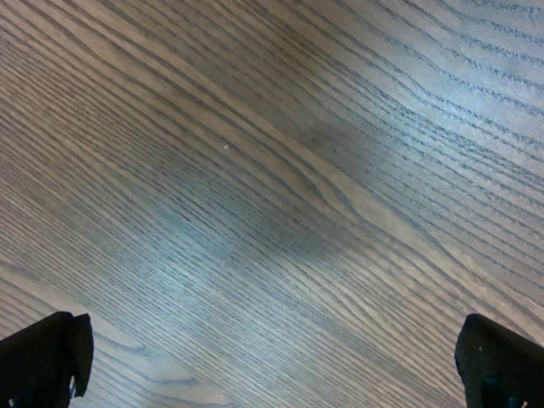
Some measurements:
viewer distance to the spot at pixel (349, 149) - 0.180 m
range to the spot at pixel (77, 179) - 0.200 m
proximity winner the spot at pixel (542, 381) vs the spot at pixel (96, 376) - the spot at pixel (542, 381)
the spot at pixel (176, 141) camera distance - 0.188 m
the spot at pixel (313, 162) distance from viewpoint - 0.184 m
